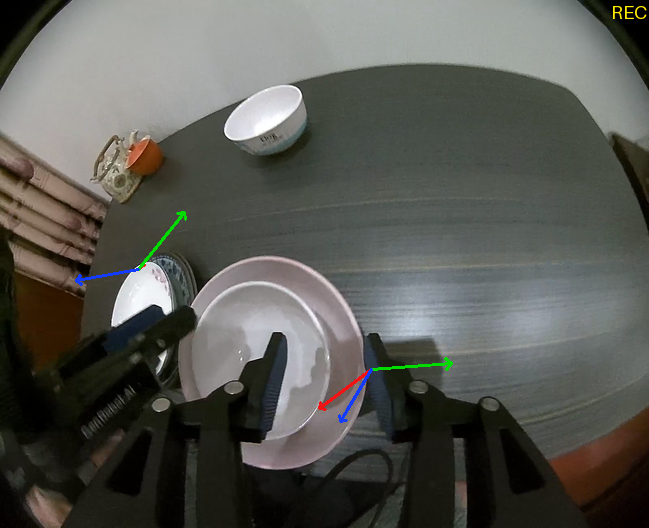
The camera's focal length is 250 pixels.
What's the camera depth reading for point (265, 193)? Looking through the camera, point (265, 193) is about 29 centimeters away.
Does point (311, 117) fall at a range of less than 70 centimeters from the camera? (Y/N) Y
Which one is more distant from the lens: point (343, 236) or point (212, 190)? Between point (343, 236) and point (212, 190), the one lying at greater depth is point (212, 190).
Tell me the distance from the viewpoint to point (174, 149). Looking through the camera, point (174, 149) is about 42 centimeters away.
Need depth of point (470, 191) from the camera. Point (470, 191) lies at roughly 22 centimeters from the camera.
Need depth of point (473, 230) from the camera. The depth of point (473, 230) is 20 centimeters.
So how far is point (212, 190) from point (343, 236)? In the real scene, point (212, 190) and point (343, 236) are separated by 22 centimeters, point to point.
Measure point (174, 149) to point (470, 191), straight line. The distance separating point (174, 149) and point (470, 191) is roughly 55 centimeters.
